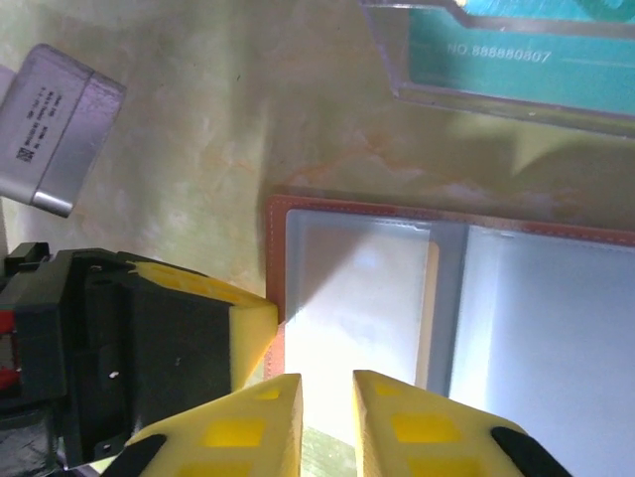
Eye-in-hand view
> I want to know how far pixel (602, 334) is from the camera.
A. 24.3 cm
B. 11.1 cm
B. 11.1 cm
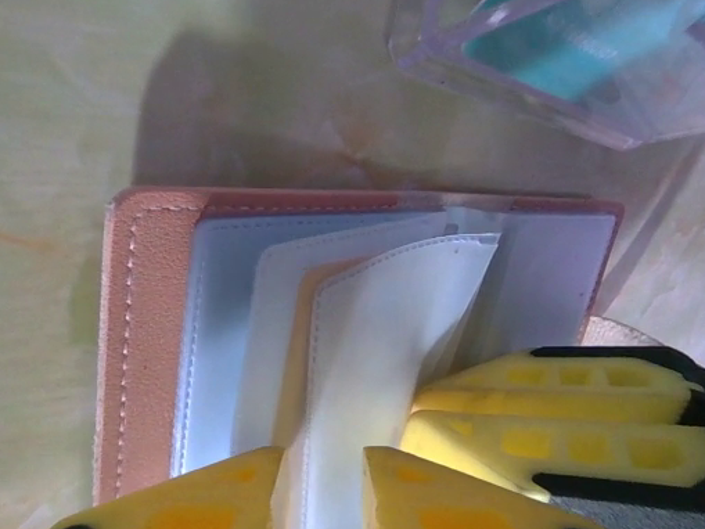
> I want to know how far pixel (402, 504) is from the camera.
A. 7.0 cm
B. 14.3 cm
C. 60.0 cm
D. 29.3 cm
A. 7.0 cm
